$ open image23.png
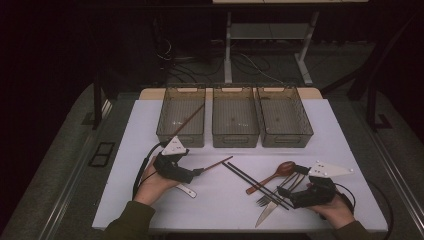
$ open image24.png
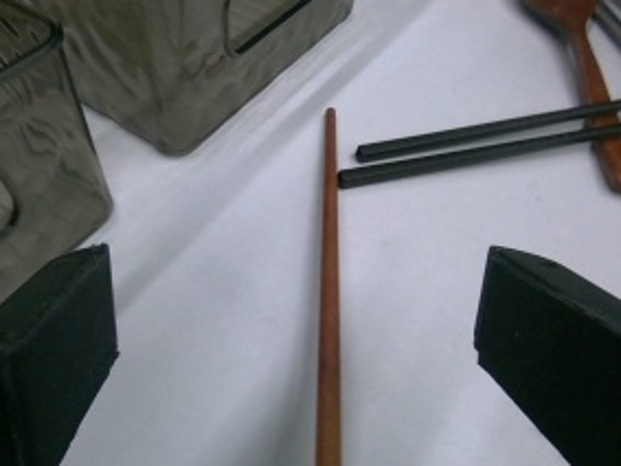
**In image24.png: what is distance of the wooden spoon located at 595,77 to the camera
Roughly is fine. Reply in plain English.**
The wooden spoon located at 595,77 lies at roughly 250 mm from the camera.

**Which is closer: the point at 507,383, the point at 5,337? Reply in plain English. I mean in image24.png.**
Between the point at 507,383 and the point at 5,337, the one that comes first in depth is the point at 5,337.

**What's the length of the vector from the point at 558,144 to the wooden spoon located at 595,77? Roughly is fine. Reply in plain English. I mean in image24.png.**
The point at 558,144 and the wooden spoon located at 595,77 are 53 mm apart.

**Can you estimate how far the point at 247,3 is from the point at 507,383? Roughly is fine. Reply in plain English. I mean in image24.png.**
The point at 247,3 lies at a distance from the point at 507,383 of about 251 mm.

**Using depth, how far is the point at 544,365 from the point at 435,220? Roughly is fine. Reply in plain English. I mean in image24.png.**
Between the point at 544,365 and the point at 435,220, the distance is 121 mm.

